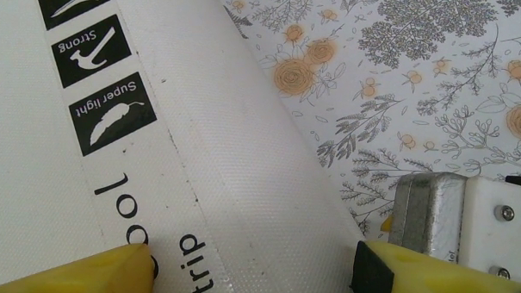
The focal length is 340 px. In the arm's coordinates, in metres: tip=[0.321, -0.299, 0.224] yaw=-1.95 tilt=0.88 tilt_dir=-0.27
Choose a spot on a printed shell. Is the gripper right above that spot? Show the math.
Printed shell: at (228, 214)
Spot straight below the gripper: (262, 263)
Gap right in the picture ≈ -0.012 m
Gap up in the picture ≈ 0.016 m
Picture right, in the arm's axes = (cos(yaw), sin(yaw)) = (cos(-1.95), sin(-1.95)) = (-0.370, -0.929)
Picture up, in the arm's axes = (-sin(yaw), cos(yaw)) = (0.929, -0.370)
Move = gap right × picture right + gap up × picture up = -0.012 × (-0.370, -0.929) + 0.016 × (0.929, -0.370) = (0.019, 0.005) m
New position = tip + move = (0.321, -0.299) + (0.019, 0.005) = (0.340, -0.294) m
Distance to move = √(0.019² + 0.005²) = 0.01965 m
Lined up (within 0.02 m)? 0.01965 < 0.02, so yes
